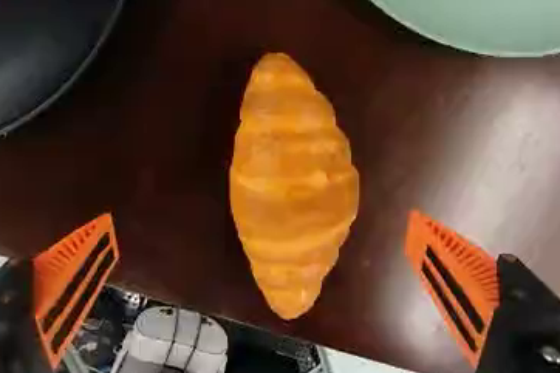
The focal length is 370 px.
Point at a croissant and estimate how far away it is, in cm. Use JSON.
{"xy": [293, 175], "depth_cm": 17.5}
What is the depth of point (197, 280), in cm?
23.1
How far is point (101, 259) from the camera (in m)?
0.166
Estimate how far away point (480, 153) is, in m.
0.226
